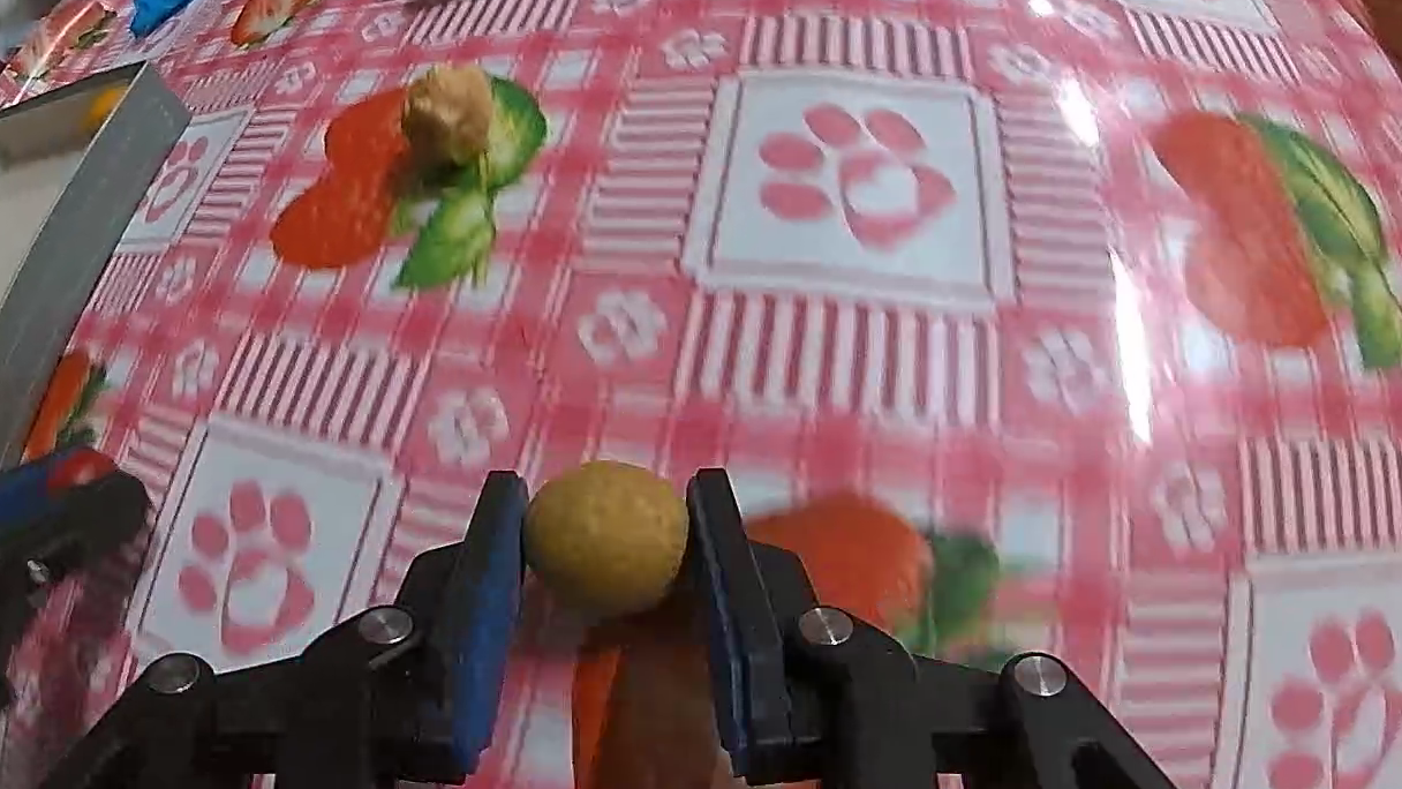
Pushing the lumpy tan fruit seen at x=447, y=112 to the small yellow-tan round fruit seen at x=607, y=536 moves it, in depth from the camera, closer
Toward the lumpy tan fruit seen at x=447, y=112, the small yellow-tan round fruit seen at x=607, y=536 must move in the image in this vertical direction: up.
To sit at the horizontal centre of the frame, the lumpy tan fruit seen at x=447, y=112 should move right.
